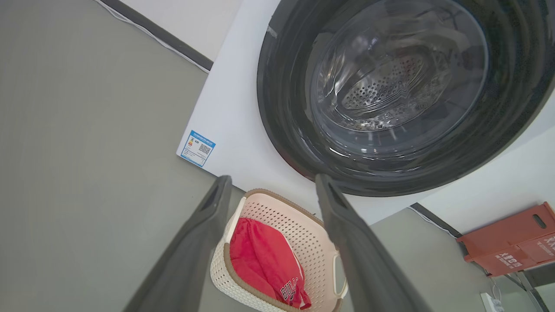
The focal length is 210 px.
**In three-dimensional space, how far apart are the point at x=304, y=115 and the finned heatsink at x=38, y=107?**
not in view

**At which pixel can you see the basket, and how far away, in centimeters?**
x=277, y=216, 56.2 cm

